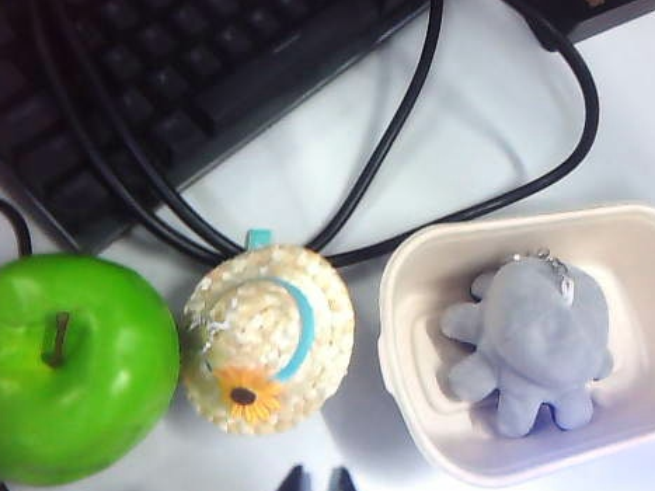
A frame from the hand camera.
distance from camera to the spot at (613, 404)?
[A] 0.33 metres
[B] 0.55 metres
A

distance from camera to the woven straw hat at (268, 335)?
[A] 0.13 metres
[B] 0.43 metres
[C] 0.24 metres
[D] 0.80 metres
C

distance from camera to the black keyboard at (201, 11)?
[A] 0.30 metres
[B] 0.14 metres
A

